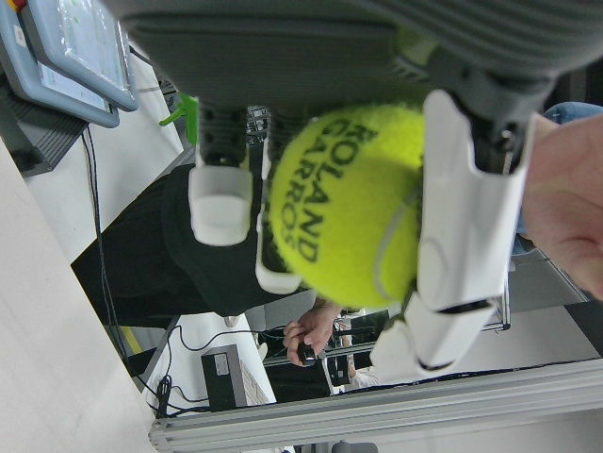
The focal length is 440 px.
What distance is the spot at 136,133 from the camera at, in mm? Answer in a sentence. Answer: Along the camera's viewing axis, the spot at 136,133 is 968 mm out.
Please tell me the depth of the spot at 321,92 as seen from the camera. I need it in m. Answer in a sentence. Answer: Relative to the camera, the spot at 321,92 sits at a depth of 0.099 m.
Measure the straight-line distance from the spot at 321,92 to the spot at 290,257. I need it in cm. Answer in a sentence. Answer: The vector from the spot at 321,92 to the spot at 290,257 has a length of 4.1 cm.
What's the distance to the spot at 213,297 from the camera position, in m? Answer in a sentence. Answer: The z-distance from the camera to the spot at 213,297 is 0.871 m.
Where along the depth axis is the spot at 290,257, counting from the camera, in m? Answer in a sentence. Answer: In camera coordinates, the spot at 290,257 has a depth of 0.112 m.
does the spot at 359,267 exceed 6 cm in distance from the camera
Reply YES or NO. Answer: YES.
